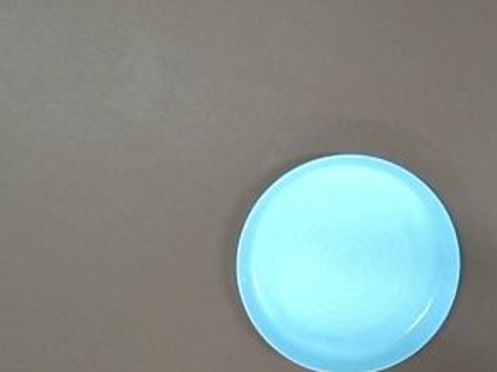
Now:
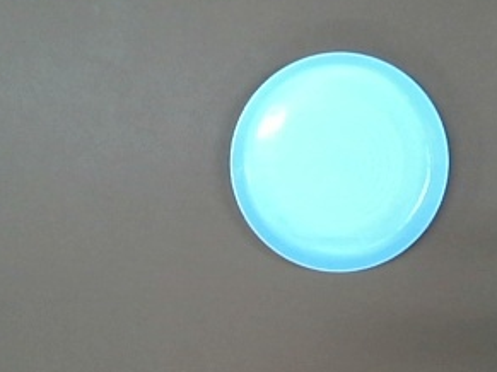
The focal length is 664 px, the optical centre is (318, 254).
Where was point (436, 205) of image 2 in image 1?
[438, 323]
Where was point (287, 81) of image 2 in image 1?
[311, 173]
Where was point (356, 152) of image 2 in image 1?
[366, 255]
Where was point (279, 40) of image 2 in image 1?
[309, 129]
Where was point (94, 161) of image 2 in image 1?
[96, 216]
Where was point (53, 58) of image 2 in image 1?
[72, 105]
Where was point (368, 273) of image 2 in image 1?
out of view
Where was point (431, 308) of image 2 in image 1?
out of view
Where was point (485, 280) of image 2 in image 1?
out of view
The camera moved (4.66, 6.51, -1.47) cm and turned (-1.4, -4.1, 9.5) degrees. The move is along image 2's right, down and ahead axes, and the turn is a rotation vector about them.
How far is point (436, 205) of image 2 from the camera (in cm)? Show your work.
Match in image 1: (438, 323)
Lens distortion: small
Corrected for the turn = (438, 323) rotated by (1.4, 4.1, -9.5) degrees = (496, 283)
Shift in y = 283 - 205 = 78 px
Pixels from centre = 283 - 254 = 29 px
Depth = (focal length * move down - pixels from centre * move ahead) / shift = (664 * 6.51 - 29 * (-1.47)) / 78 = (4322.64 - (-42.63)) / 78 = 4365.27 / 78 = 56.0 cm
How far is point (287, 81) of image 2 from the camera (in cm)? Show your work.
Match in image 1: (311, 173)
Lens distortion: small
Corrected for the turn = (311, 173) rotated by (1.4, 4.1, -9.5) degrees = (344, 155)
Shift in y = 155 - 81 = 74 px
Pixels from centre = 155 - 254 = -99 px
Depth = (focal length * move down - pixels from centre * move ahead) / shift = (664 * 6.51 - (-99) * (-1.47)) / 74 = (4322.64 - 145.53) / 74 = 4177.11 / 74 = 56.4 cm
